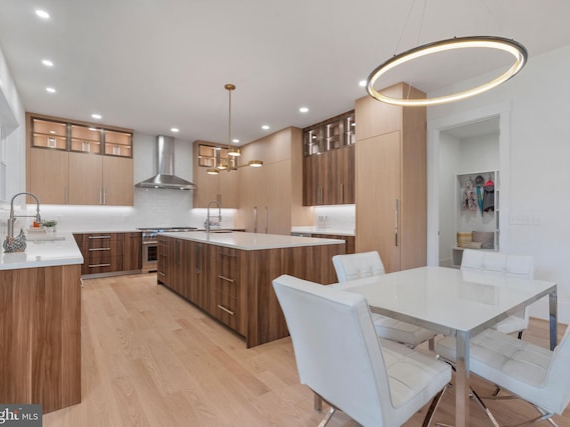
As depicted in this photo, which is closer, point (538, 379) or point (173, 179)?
point (538, 379)

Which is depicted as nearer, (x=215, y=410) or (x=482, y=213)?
(x=215, y=410)

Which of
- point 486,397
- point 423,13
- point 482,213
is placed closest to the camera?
point 486,397

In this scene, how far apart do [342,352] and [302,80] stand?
349 cm

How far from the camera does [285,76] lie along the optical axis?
12.0ft

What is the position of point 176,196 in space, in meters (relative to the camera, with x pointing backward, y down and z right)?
(-6.74, -0.39, -2.43)

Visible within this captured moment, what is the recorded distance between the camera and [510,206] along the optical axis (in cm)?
332

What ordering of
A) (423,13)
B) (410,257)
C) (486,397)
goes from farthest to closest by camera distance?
1. (410,257)
2. (423,13)
3. (486,397)

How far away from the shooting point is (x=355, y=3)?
238 cm

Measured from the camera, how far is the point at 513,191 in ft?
10.9

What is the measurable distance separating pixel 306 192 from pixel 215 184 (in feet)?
7.79

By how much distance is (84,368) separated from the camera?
86.5 inches

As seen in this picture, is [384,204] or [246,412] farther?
[384,204]

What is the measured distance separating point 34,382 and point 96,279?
4075 millimetres

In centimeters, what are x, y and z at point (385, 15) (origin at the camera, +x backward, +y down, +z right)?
(-251, -170, 86)

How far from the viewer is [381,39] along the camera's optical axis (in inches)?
112

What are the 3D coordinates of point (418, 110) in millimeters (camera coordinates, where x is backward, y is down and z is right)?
(-3991, -1408, 1819)

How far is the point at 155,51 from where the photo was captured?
3.12m

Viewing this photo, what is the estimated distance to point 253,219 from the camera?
6652mm

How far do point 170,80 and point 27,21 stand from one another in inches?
54.2

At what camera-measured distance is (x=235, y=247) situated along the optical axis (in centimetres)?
259

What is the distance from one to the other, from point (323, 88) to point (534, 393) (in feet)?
12.3

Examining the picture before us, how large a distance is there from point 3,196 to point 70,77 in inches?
67.5
